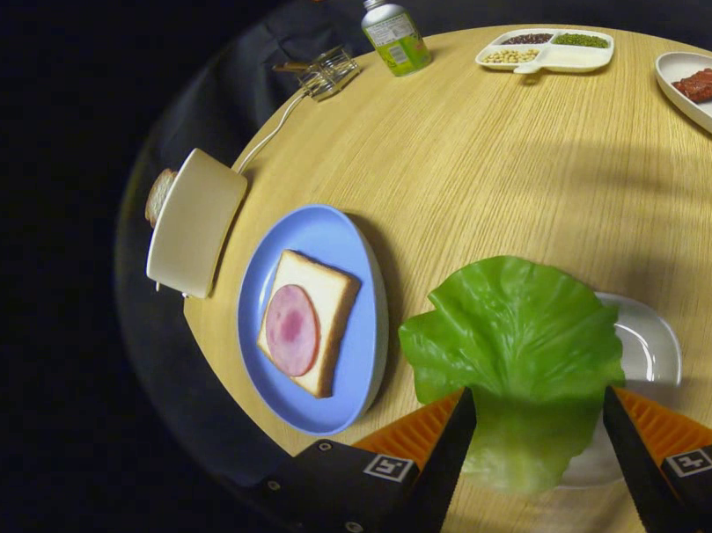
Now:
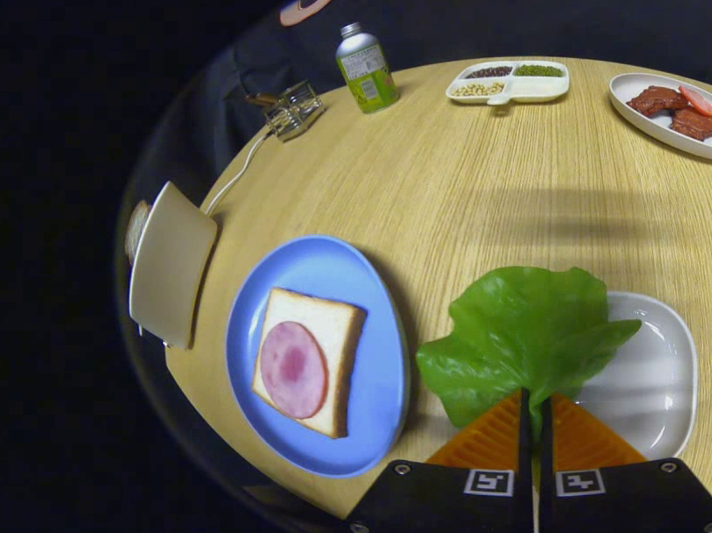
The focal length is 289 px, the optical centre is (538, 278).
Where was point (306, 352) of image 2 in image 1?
[304, 315]
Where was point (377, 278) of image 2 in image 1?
[367, 254]
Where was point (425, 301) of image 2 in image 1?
[415, 278]
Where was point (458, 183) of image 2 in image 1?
[469, 155]
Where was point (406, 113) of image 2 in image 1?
[434, 77]
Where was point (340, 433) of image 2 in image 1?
[323, 393]
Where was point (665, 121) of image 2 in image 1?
out of view
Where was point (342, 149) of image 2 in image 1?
[368, 112]
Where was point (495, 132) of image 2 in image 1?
[519, 102]
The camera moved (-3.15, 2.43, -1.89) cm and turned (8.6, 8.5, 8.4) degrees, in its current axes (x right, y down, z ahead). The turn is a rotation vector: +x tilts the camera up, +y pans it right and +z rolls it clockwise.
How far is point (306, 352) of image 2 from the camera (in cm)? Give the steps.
Same point in image 1: (304, 315)
Lens distortion: too large to triangulate
Depth: about 15.3 cm
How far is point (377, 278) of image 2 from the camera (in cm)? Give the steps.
Same point in image 1: (367, 254)
Lens distortion: too large to triangulate
Depth: about 16.4 cm
